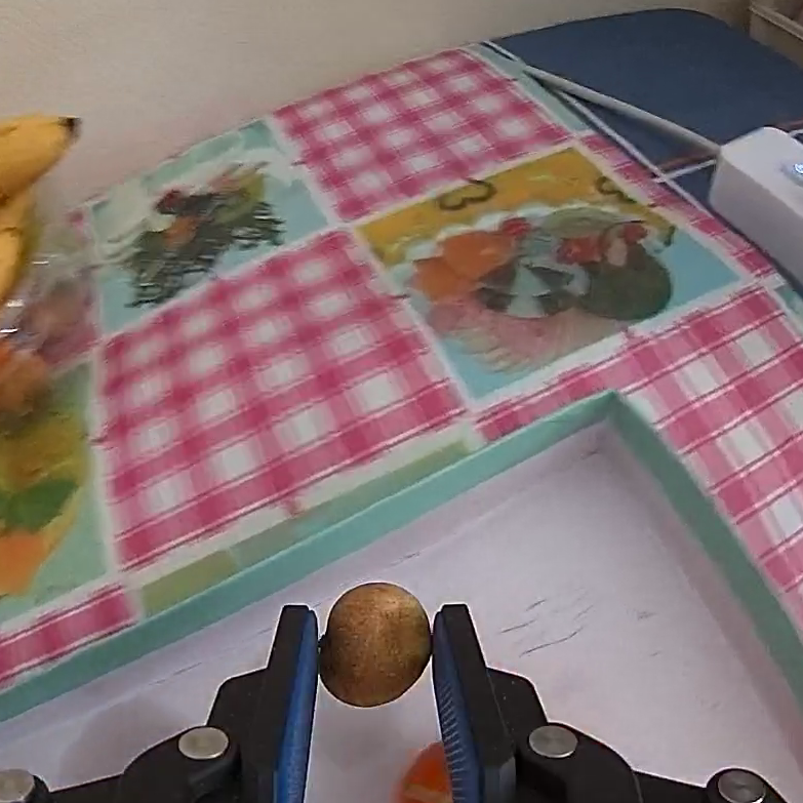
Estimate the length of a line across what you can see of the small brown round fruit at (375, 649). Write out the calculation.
True size: about 2.6 cm
Opposite edges: (375, 581), (375, 707)
Size in pixels = 707 - 581 = 126 px
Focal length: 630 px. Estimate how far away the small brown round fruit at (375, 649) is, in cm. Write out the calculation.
Distance from the camera = focal length * true size / size in pixels = 630 * 2.6 / 126 = 13.0 cm
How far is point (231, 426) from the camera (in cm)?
21.2
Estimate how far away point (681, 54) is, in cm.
29.2
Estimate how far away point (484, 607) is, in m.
0.167
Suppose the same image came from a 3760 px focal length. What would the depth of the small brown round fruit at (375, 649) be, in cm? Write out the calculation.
Distance from the camera = focal length * true size / size in pixels = 3760 * 2.6 / 126 = 77.6 cm
